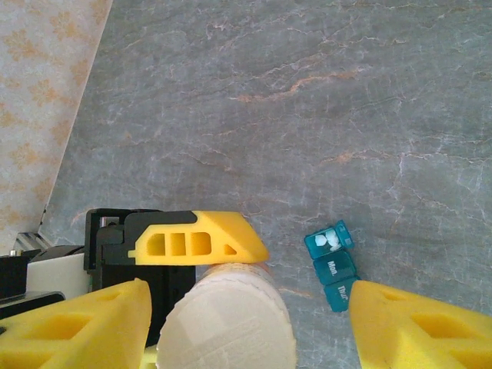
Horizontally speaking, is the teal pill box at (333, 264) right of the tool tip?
yes
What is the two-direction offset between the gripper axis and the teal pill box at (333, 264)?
3.5 in to the right and 5.8 in down
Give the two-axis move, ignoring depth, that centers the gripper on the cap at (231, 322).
0.2 in to the left and 0.3 in down
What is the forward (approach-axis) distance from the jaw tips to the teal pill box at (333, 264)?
about 7.2 in
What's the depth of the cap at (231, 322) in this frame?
about 3.6 in
